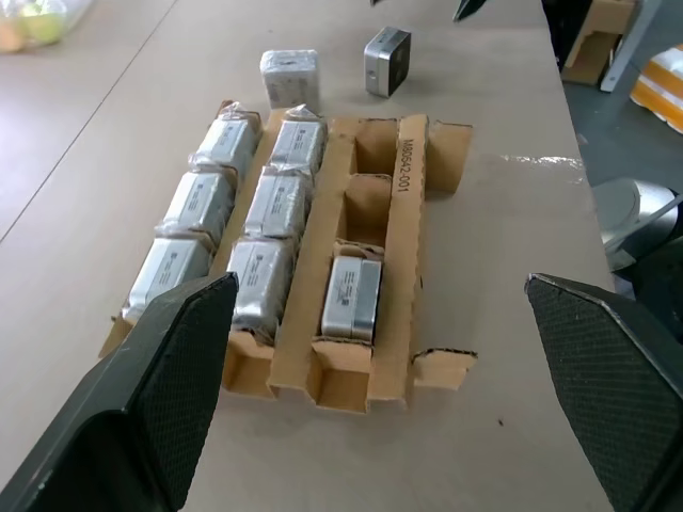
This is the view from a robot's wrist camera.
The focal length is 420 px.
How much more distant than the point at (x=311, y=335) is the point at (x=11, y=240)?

0.084 metres.

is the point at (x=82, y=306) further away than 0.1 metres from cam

Yes.

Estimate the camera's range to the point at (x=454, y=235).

0.255 metres.

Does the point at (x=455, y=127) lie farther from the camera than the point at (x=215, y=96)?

No.

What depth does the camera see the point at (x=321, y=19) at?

0.405 metres.

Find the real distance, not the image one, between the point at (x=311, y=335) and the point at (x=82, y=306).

0.147 metres.

